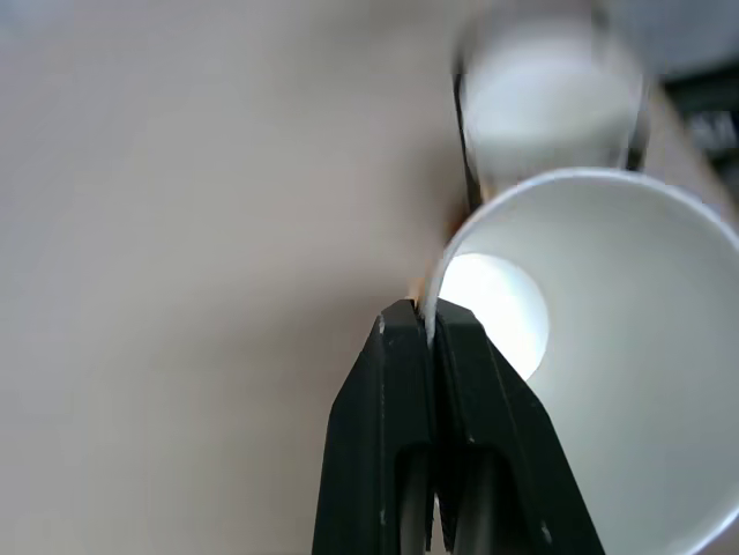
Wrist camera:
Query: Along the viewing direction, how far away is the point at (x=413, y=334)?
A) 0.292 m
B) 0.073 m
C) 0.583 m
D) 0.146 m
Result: B
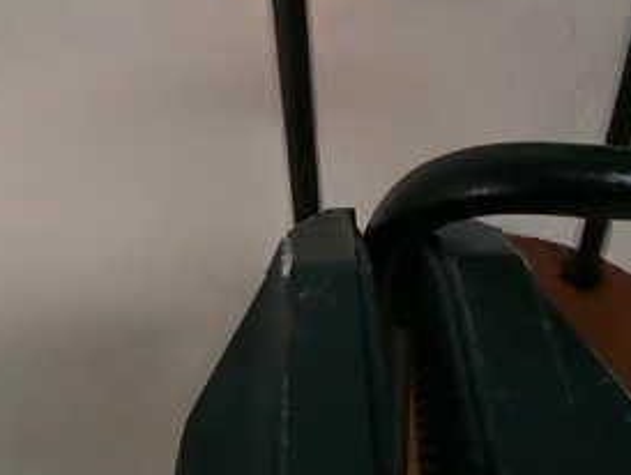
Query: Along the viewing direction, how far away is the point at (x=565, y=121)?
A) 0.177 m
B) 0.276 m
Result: B
